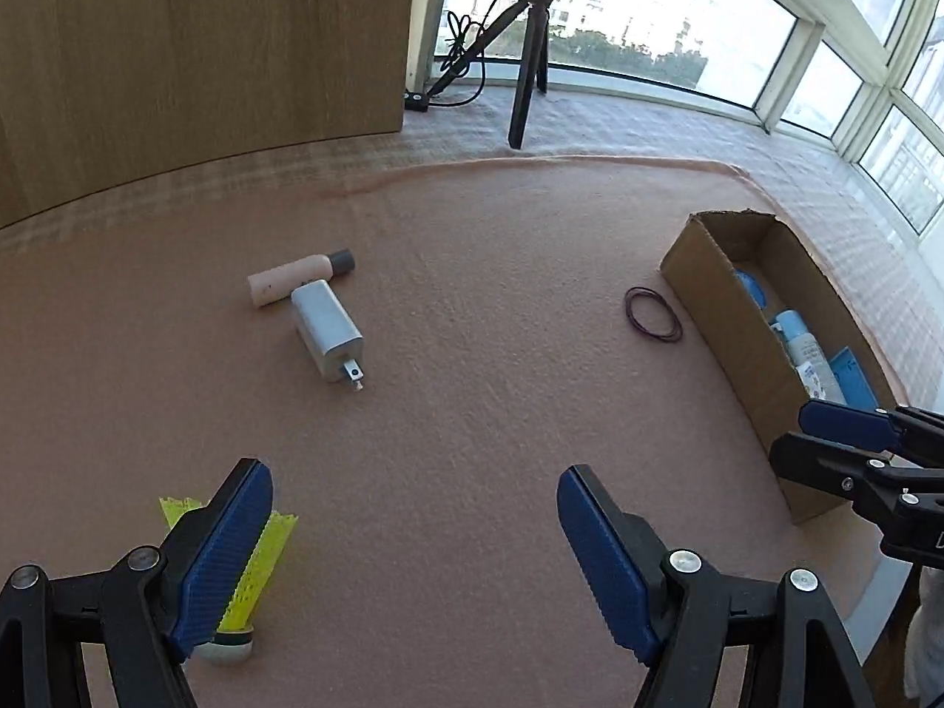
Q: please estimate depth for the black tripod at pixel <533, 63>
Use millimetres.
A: I'd say 398 mm.
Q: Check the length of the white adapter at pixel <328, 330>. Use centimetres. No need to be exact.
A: Roughly 7 cm.
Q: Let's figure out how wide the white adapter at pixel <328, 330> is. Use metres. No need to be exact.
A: My estimate is 0.03 m.
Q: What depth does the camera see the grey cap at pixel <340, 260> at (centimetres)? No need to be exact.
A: 29 cm from the camera.
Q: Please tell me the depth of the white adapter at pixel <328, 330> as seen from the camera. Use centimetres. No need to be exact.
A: Close to 24 cm.
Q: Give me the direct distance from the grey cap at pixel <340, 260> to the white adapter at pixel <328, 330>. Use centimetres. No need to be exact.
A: Around 7 cm, point to point.
